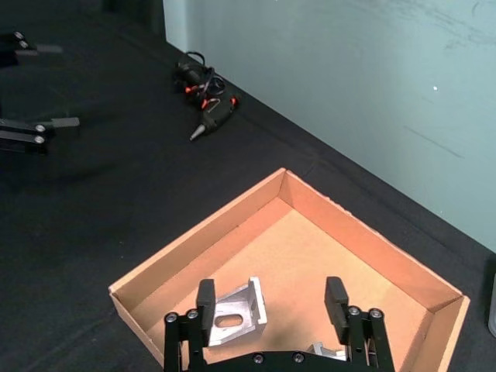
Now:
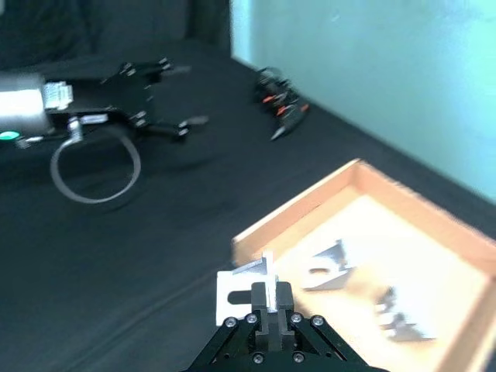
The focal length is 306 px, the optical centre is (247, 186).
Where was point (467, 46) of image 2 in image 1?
[410, 38]
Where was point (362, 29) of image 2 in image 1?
[304, 12]
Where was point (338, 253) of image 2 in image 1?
[249, 299]
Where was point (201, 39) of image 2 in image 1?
[127, 14]
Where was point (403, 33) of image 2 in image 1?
[346, 19]
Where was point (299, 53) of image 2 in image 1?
[240, 36]
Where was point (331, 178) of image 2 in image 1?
[250, 194]
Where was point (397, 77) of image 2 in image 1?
[341, 68]
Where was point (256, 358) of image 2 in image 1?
on the gripper
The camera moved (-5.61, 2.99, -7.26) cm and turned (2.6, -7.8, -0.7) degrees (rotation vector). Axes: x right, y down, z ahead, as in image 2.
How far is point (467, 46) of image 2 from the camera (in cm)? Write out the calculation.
Match in image 1: (410, 38)
Lens distortion: small
Without the rotation = (410, 38) rotated by (-2.6, 7.8, 0.7) degrees = (466, 45)
Disparity in x = 466 - 467 = -1 px, too small to triangulate
Depth by eye ≈ 57.9 cm
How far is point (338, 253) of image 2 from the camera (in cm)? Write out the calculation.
Match in image 1: (249, 299)
Lens distortion: small
Without the rotation = (249, 299) rotated by (-2.6, 7.8, 0.7) degrees = (290, 317)
Disparity in y = 317 - 253 = 64 px
Pixels from centre = 317 - 186 = 131 px
Depth = (focal length × move down - pixels from centre × move ahead) / disparity = (306 × 2.99 - 131 × (-7.26)) / 64 = (914.94 - (-951.06)) / 64 = 1866 / 64 = 29.2 cm
